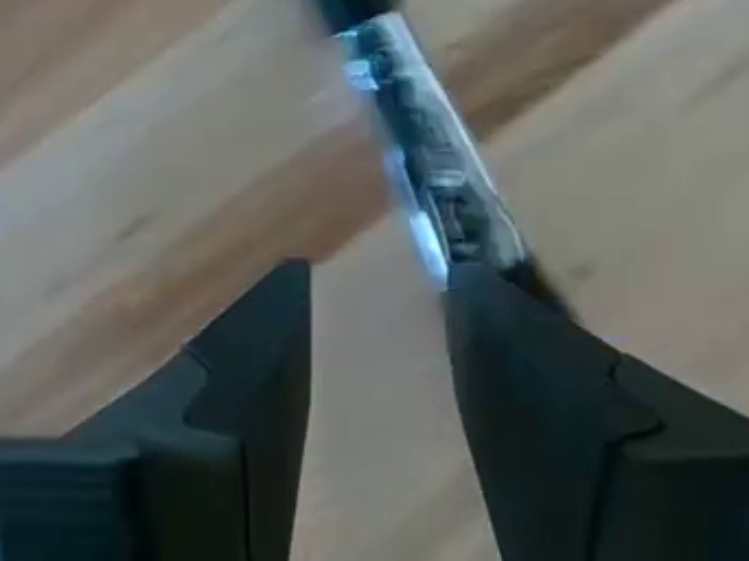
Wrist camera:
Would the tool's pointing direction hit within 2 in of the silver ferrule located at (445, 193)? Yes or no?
Yes.
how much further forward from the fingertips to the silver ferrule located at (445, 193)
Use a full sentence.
Moving straight along its axis, the tool tip reaches the level of the silver ferrule located at (445, 193) after 0.011 m.
